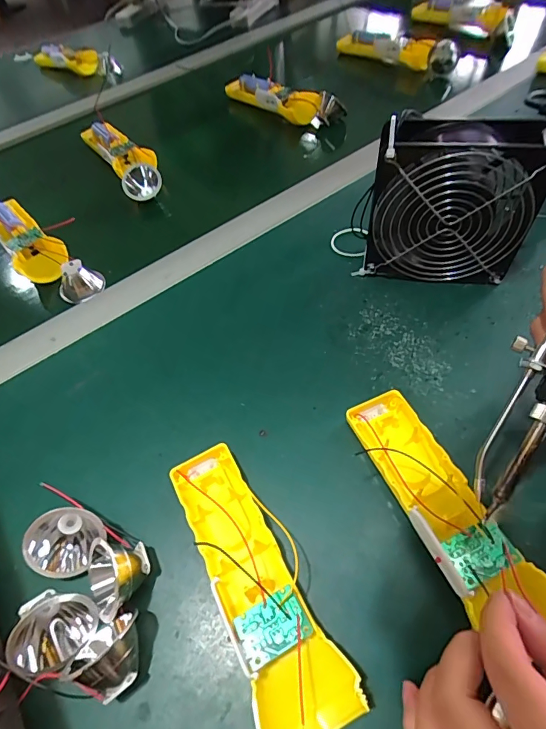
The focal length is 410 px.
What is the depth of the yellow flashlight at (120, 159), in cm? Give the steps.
Endpoints: (96, 121), (156, 197)
Real size ≈ 12.3 cm
Apparent size = √((156 - 96)² + (197 - 121)²) = 97 px
Distance = focal length · real size / apparent size = 410 · 12.3 / 97 = 52.0 cm
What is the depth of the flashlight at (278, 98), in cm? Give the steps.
Endpoints: (224, 86), (345, 115)
Real size ≈ 17.4 cm
Apparent size = √((345 - 224)² + (115 - 86)²) = 124 px
Distance = focal length · real size / apparent size = 410 · 17.4 / 124 = 57.5 cm
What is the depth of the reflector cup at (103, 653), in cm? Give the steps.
Endpoints: (137, 610), (73, 683)
Real size ≈ 5.3 cm
Apparent size = √((137 - 73)² + (683 - 610)²) = 97 px
Distance = focal length · real size / apparent size = 410 · 5.3 / 97 = 22.4 cm
